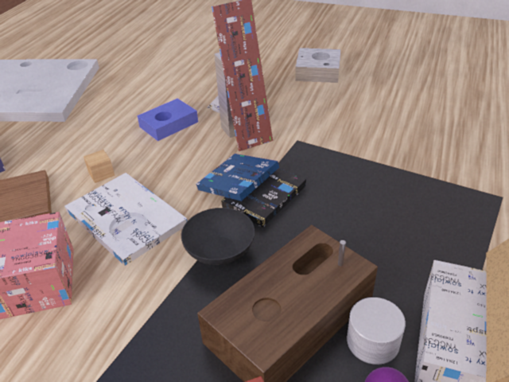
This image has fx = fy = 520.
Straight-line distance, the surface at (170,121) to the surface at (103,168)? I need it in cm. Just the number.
13.2
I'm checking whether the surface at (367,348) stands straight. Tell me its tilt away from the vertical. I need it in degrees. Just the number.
0
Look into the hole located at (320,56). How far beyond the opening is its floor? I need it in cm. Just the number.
0.7
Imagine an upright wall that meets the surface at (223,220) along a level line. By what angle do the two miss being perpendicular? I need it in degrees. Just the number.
50
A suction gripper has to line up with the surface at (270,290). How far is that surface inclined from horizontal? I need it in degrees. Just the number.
0
